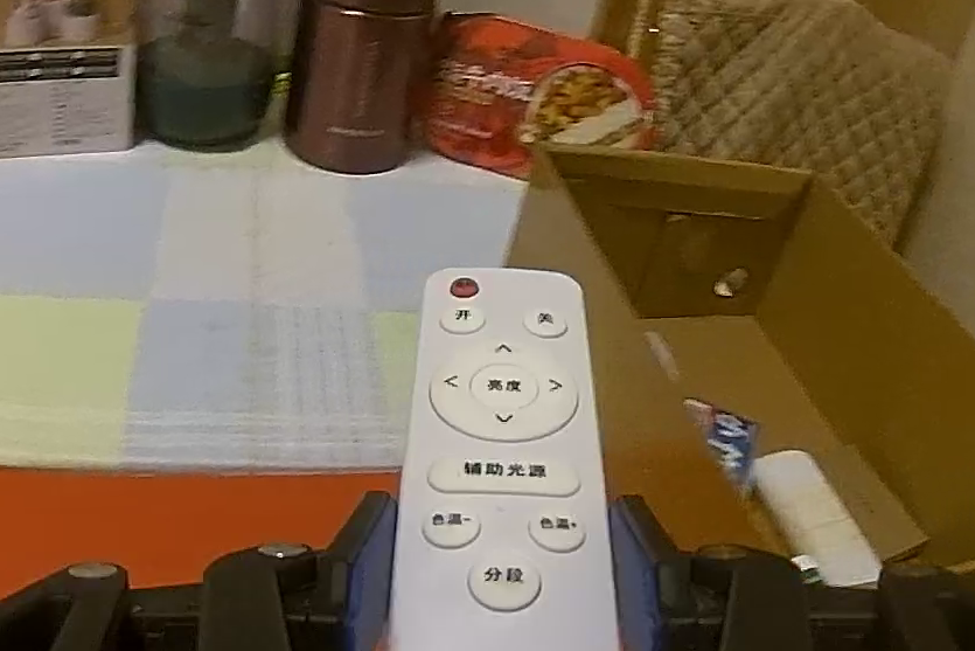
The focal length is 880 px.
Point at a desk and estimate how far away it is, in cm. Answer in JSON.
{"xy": [64, 286], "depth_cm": 50.8}
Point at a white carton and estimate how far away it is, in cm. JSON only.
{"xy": [58, 47], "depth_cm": 57.0}
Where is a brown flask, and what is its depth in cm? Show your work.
Position in the image: (362, 47)
Edges: (297, 38), (432, 55)
Span in pixels = sqrt((432 - 297)^2 + (55 - 38)^2) = 136 px
Real span: about 10.8 cm
Distance from the camera = focal length * real span / span in pixels = 880 * 10.8 / 136 = 69.9 cm
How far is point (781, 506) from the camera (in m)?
0.469
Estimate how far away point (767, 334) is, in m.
0.640
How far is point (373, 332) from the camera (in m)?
0.548
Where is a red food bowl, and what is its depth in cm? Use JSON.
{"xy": [543, 99], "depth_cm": 73.0}
